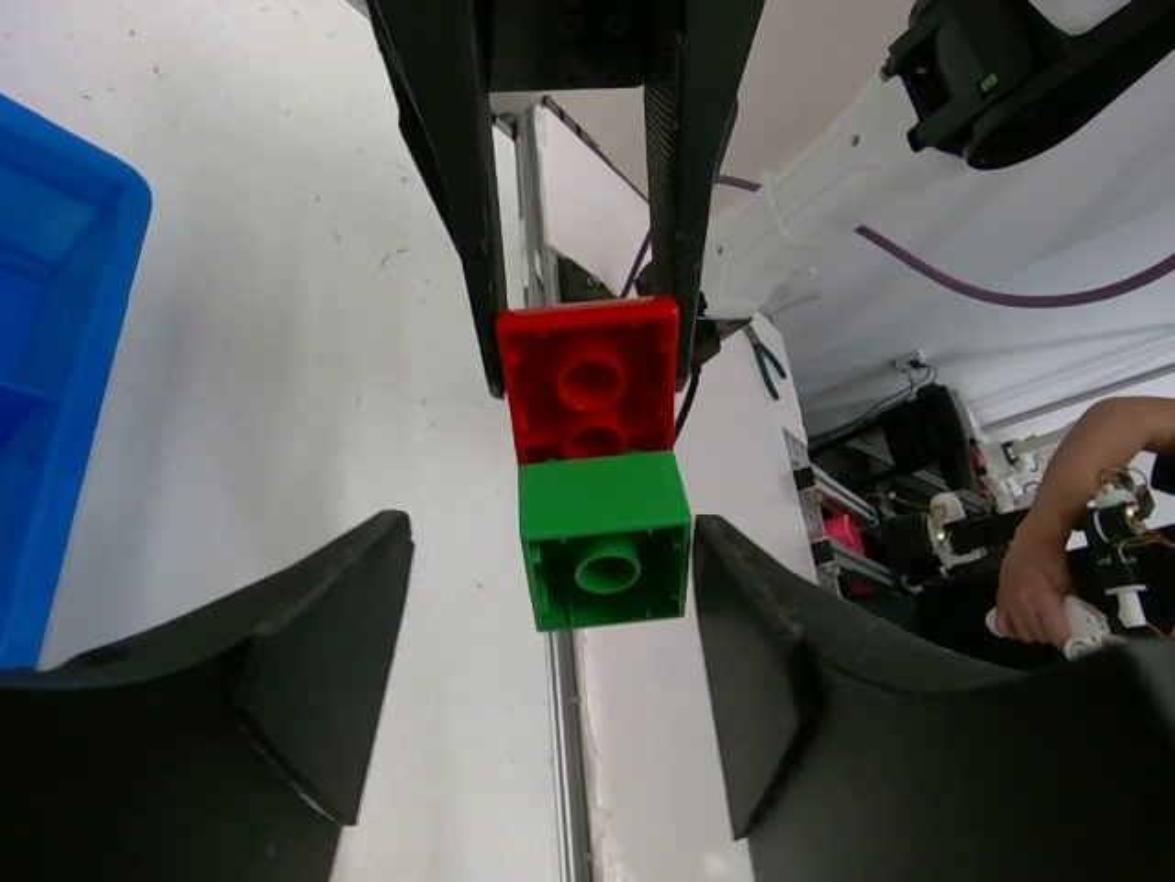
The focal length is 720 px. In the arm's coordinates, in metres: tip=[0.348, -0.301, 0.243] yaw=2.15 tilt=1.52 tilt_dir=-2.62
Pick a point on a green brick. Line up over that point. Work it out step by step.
Green brick: pixel (606, 522)
Where the gripper would land: (547, 529)
Offset right in the picture ≈ -0.005 m, ignoring height (the point only appears right of the landing spot because of the viewpoint)
Offset up in the picture ≈ -0.008 m
Picture right, in the arm's axes = (cos(yaw), sin(yaw)) = (cos(2.15), sin(2.15)) = (-0.547, 0.837)
Picture up, in the arm's axes = (-sin(yaw), cos(yaw)) = (-0.837, -0.547)
Move = offset right · picture right + offset up · picture up = -0.005 · (-0.547, 0.837) + (-0.008) · (-0.837, -0.547) = (0.009, 0.000) m
New position = tip + move = (0.348, -0.301) + (0.009, 0.000) = (0.357, -0.301) m
Distance to move = √(0.009² + 0.000²) = 0.009 m
Lined up before the move (within 0.02 m)? 0.009 < 0.02, so yes
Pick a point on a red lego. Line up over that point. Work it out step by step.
Red lego: pixel (590, 366)
Where the gripper would land: (547, 529)
Offset right in the picture ≈ -0.019 m, ignoring height (the point only appears right of the landing spot because of the viewpoint)
Offset up in the picture ≈ 0.016 m
Picture right, in the arm's axes = (cos(yaw), sin(yaw)) = (cos(2.15), sin(2.15)) = (-0.547, 0.837)
Picture up, in the arm's axes = (-sin(yaw), cos(yaw)) = (-0.837, -0.547)
Move = offset right · picture right + offset up · picture up = -0.019 · (-0.547, 0.837) + 0.016 · (-0.837, -0.547) = (-0.003, -0.025) m
New position = tip + move = (0.348, -0.301) + (-0.003, -0.025) = (0.345, -0.326) m
Distance to move = √((-0.003)² + (-0.025)²) = 0.025 m
Lined up before the move (within 0.02 m)? 0.025 ≥ 0.02, so no
